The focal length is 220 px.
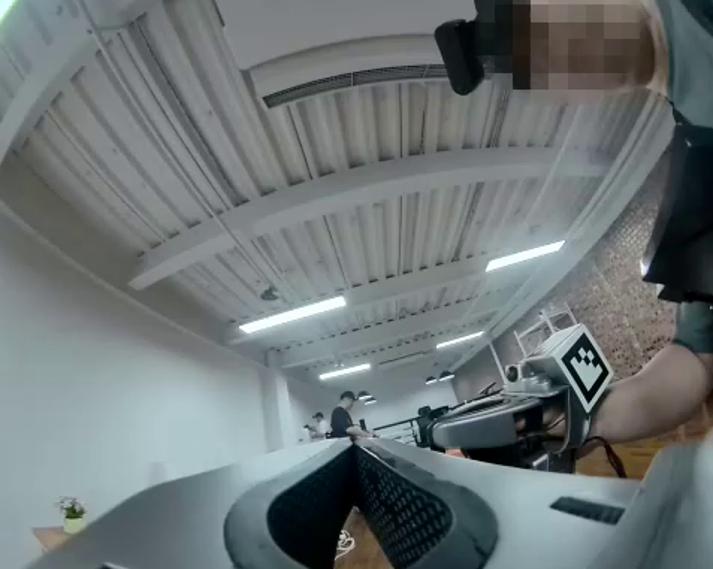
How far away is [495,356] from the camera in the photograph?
442.8 centimetres

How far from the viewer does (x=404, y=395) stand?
4.37m

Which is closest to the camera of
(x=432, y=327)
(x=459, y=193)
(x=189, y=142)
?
(x=189, y=142)

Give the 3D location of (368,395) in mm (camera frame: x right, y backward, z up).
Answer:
(258, -4423, -2352)

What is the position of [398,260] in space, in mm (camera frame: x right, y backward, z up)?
(514, -2776, 301)

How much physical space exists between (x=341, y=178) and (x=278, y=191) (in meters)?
0.49

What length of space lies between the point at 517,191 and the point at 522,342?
2969mm

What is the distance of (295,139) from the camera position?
141.1 centimetres

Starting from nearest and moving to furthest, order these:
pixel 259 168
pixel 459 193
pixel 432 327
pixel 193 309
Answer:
pixel 259 168 → pixel 459 193 → pixel 193 309 → pixel 432 327

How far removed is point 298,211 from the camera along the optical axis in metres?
1.58

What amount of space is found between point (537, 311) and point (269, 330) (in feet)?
15.56

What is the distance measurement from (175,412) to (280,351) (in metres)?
2.58

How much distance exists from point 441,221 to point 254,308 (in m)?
2.59

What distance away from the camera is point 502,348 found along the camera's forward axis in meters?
4.49

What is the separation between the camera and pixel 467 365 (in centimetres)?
453.7

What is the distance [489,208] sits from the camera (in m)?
2.25

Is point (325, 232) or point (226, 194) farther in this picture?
point (325, 232)

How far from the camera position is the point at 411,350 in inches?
175.22

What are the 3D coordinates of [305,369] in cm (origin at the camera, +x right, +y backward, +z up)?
(-111.2, -457.3, -182.8)

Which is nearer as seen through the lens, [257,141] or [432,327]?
[257,141]

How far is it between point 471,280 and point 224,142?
10.313 feet

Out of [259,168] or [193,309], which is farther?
[193,309]

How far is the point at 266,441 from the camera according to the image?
10.233 ft
